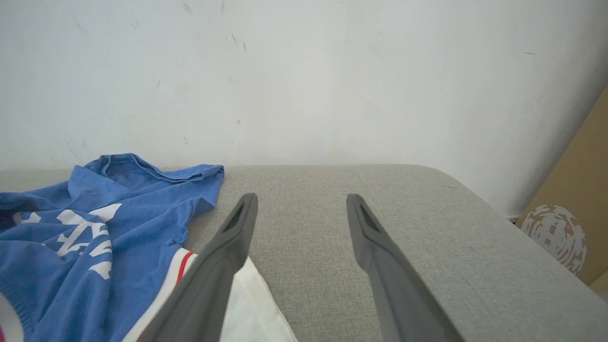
- How far does the camera sit from the surface at [452, 39] in m?
= 0.48
- Camera-to-surface at [303, 78] range in m?
= 0.50
- what depth is the surface at [186, 41] at
I need it in m.
= 0.44
- Which is farther away in this picture, the surface at [235, 180] or the surface at [162, 155]?
= surface at [162, 155]
- Compute the norm of the vector from the surface at [303, 78] to the surface at [126, 100]. I need it in m.
= 0.37
- Camera-to-surface at [500, 61] range in m?
= 0.51
- The surface at [500, 61] is how far from the surface at [186, 41] in m?
= 0.67
- What depth would a depth sensor at the camera report for the surface at [126, 100] in m?
= 0.48
